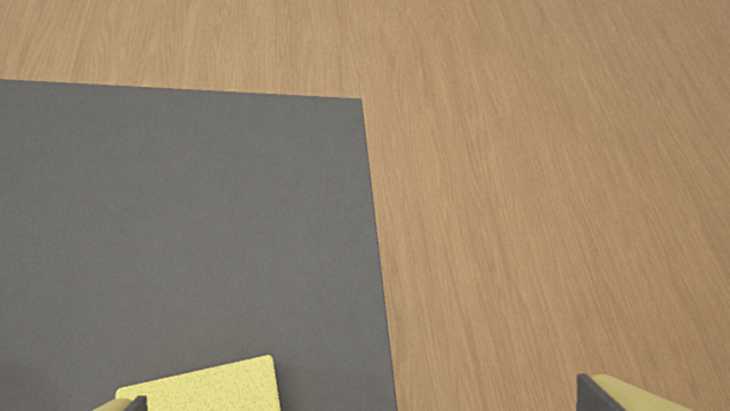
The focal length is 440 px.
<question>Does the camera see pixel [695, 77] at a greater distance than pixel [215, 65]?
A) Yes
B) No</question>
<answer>A</answer>
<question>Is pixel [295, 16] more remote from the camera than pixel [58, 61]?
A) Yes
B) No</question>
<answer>A</answer>
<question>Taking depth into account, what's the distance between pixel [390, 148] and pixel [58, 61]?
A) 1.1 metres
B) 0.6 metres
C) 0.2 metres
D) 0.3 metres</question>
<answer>A</answer>
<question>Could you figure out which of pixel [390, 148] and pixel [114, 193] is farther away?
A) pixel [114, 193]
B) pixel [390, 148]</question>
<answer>B</answer>
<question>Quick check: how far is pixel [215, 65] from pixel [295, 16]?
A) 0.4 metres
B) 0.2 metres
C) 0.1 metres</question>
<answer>A</answer>
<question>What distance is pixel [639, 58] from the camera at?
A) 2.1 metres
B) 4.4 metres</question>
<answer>A</answer>
